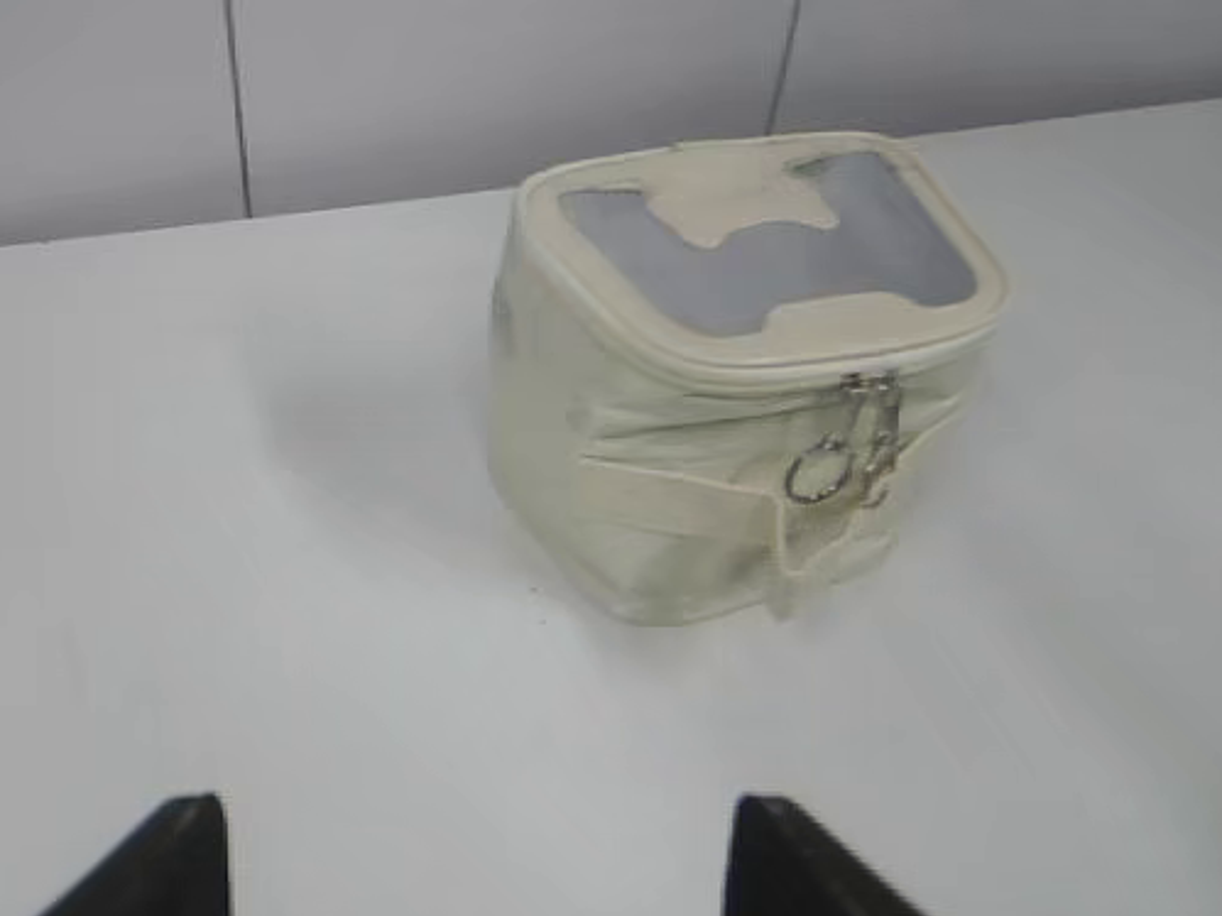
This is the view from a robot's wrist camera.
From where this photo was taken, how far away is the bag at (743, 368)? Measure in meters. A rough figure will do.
0.40 meters

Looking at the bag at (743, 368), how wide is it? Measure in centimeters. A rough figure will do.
19 centimeters

